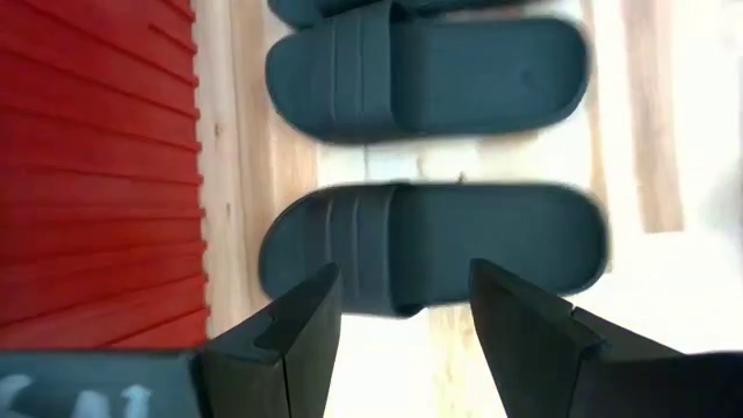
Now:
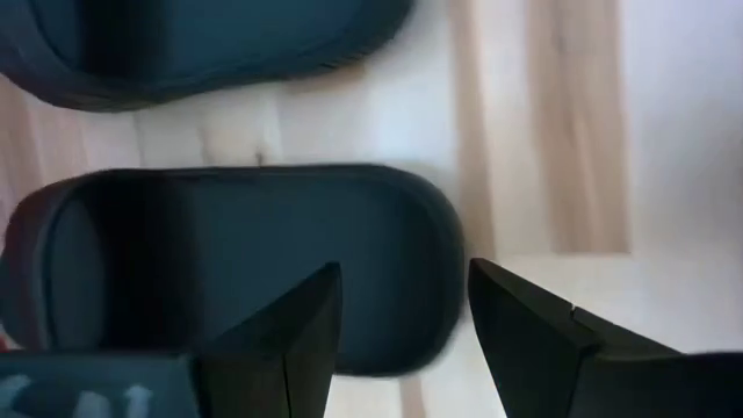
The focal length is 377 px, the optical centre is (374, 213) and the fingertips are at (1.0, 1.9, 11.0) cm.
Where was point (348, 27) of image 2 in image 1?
[551, 113]
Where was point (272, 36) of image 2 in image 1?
[500, 114]
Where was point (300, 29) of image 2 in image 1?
[519, 112]
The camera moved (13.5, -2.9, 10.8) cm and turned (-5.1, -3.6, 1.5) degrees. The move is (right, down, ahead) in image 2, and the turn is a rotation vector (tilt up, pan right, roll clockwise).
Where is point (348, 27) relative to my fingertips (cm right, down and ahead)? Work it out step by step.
Match in image 1: (551, 113)
Lens distortion: small
Corrected for the turn = (551, 113) rotated by (5.1, 3.6, -1.5) degrees = (583, 67)
Parallax in x = 583 - 348 = 235 px
Pixels from centre = 583 - 374 = 209 px
Depth = (focal length × move right - pixels from centre × move ahead) / parallax = (377 × 13.5 - 209 × 10.8) / 235 = (5089.5 - 2257.2) / 235 = 2832.3 / 235 = 12.1 cm
Right of the camera = (x - centre x) × depth / focal length = (348 - 374) × 12.1 / 377 = -0.8 cm
Down from the camera = (y - centre y) × depth / focal length = (27 - 213) × 12.1 / 377 = -6.0 cm
Offset = (right, down, depth) - fingertips = (-0.8, -6.0, 12.1) - (1.0, 1.9, 11.0) = (-1.8, -7.9, 1.1) cm
Between the fingers? no
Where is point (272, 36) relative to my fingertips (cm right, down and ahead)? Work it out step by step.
Match in image 1: (500, 114)
Lens distortion: small
Corrected for the turn = (500, 114) rotated by (5.1, 3.6, -1.5) degrees = (528, 71)
Parallax in x = 528 - 272 = 256 px
Pixels from centre = 528 - 374 = 154 px
Depth = (focal length × move right - pixels from centre × move ahead) / parallax = (377 × 13.5 - 154 × 10.8) / 256 = (5089.5 - 1663.2) / 256 = 3426.3 / 256 = 13.4 cm
Right of the camera = (x - centre x) × depth / focal length = (272 - 374) × 13.4 / 377 = -3.6 cm
Down from the camera = (y - centre y) × depth / focal length = (36 - 213) × 13.4 / 377 = -6.3 cm
Offset = (right, down, depth) - fingertips = (-3.6, -6.3, 13.4) - (1.0, 1.9, 11.0) = (-4.6, -8.2, 2.4) cm
Between the fingers? no
